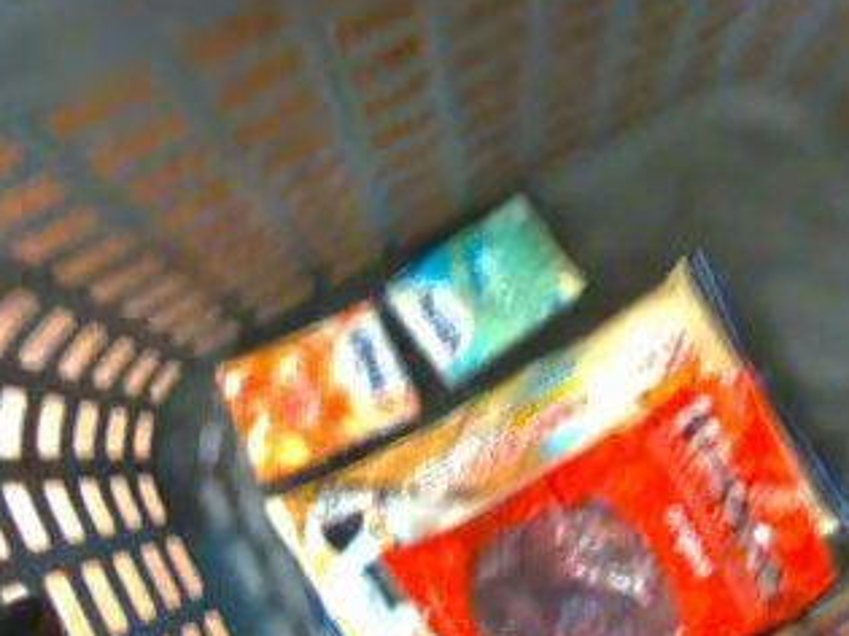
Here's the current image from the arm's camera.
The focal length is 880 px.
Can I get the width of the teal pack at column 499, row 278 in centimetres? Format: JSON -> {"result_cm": 7.4}
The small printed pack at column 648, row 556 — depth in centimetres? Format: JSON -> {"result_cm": 35.3}
